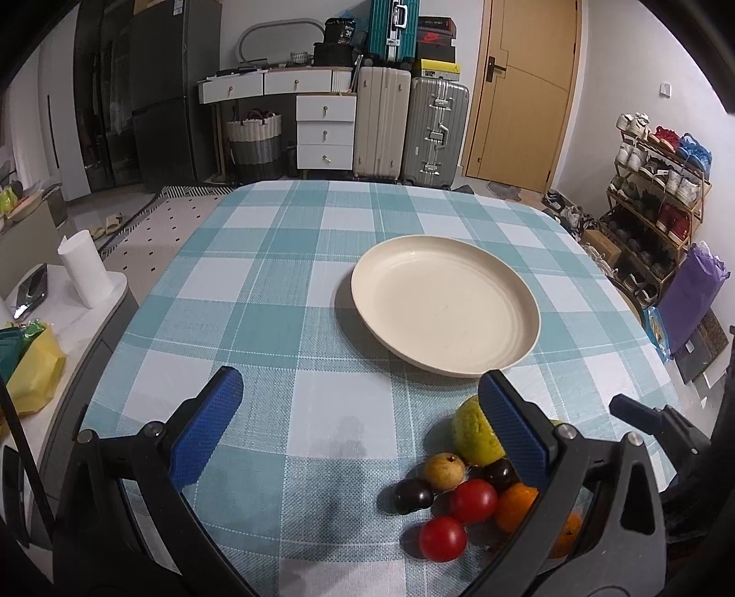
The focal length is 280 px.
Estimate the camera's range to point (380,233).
15.4 in.
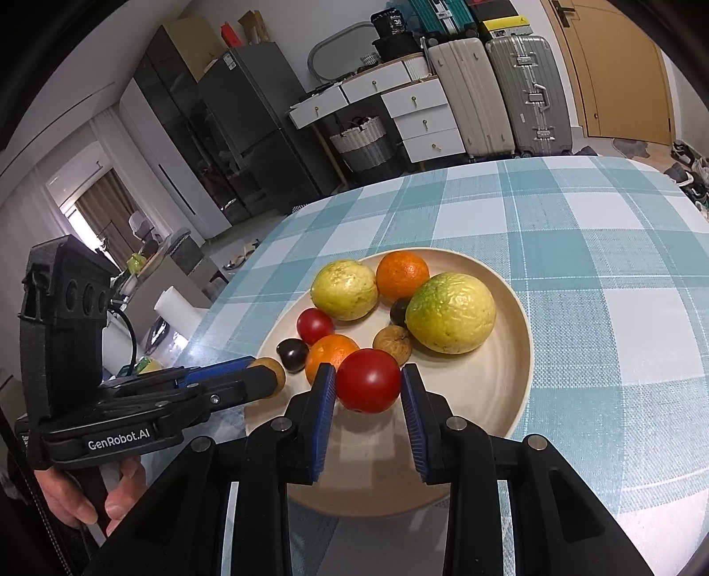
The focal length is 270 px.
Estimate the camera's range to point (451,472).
2.5 in.
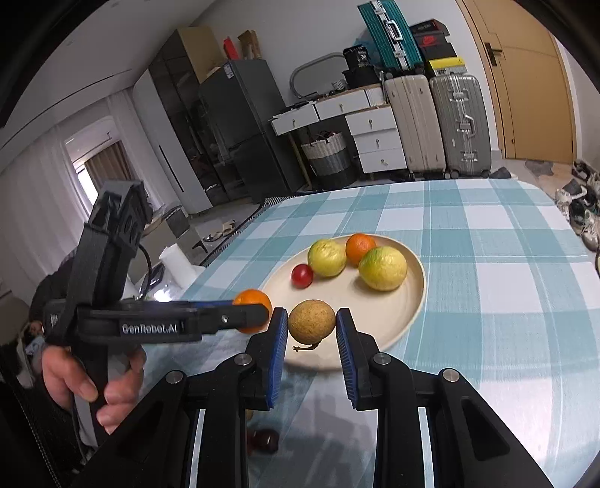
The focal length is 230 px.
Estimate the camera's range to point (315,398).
7.1 in.
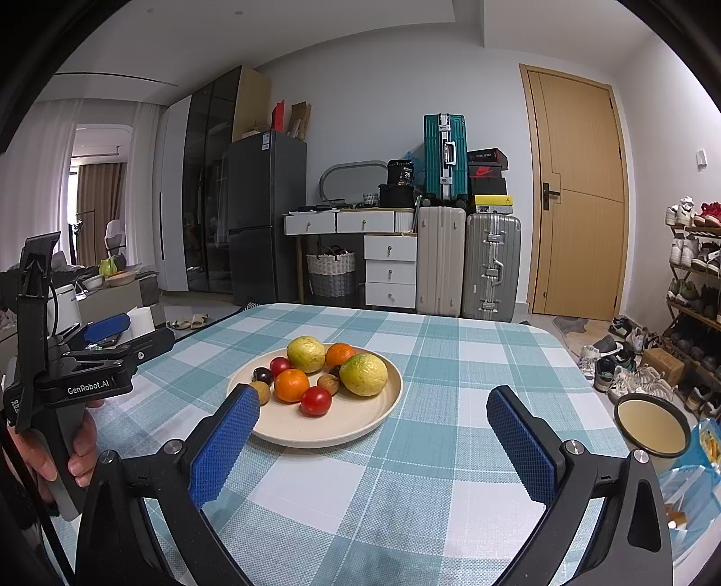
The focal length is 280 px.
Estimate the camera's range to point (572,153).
61.0 in.
